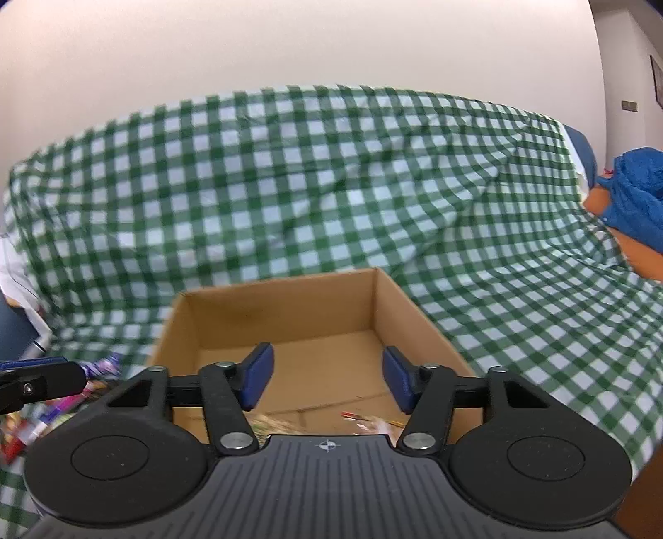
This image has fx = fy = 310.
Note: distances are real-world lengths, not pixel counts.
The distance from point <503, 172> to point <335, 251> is 55.2 centimeters.
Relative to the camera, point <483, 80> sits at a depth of 79.6 centimeters.
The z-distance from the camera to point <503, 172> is 73.6 centimeters.
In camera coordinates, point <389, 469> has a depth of 5.0 centimeters.
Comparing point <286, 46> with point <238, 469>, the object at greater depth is point <286, 46>.
